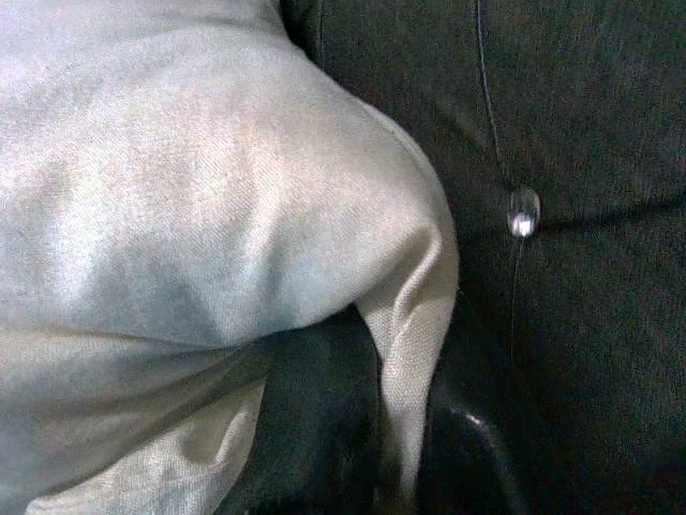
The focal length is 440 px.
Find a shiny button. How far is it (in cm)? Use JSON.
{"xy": [525, 203], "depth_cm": 16.2}
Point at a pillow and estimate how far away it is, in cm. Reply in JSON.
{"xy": [204, 199], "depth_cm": 6.0}
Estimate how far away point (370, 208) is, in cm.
6.0
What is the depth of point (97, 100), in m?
0.07
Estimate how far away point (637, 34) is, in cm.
11.3
